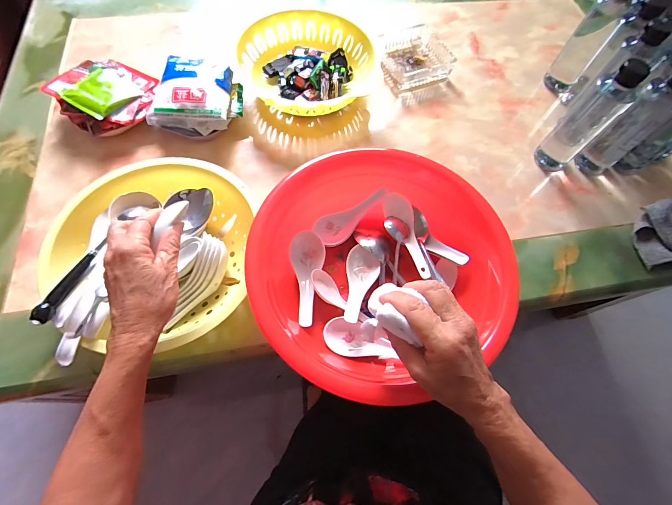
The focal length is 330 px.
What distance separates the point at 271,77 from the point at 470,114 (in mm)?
366

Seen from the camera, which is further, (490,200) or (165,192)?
(490,200)

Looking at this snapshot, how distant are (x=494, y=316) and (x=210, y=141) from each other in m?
0.496

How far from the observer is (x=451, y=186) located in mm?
428

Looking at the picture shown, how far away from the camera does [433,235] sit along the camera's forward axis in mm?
461

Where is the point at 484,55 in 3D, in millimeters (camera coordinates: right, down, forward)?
(300, -399, 670)

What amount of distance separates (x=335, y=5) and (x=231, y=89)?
355 mm

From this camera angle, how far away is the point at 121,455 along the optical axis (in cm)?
26.0

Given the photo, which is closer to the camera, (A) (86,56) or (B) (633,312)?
(A) (86,56)

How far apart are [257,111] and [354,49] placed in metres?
0.213

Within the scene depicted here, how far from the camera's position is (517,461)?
0.927 ft

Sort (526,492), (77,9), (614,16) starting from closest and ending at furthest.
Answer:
(526,492) < (614,16) < (77,9)

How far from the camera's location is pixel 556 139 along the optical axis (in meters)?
0.543

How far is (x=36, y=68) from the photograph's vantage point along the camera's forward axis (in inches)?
23.43

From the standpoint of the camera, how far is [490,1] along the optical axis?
747 millimetres

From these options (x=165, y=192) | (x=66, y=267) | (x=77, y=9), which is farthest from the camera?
(x=77, y=9)

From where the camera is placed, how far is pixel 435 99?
0.620 metres

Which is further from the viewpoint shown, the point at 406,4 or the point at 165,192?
the point at 406,4

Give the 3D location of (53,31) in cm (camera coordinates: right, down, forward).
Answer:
(-54.6, -42.8, 64.0)

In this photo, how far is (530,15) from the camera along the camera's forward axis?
742mm

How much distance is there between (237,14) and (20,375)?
723 millimetres

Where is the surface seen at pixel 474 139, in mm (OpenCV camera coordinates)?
(241, -197, 576)

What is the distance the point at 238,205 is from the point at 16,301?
12.13 inches
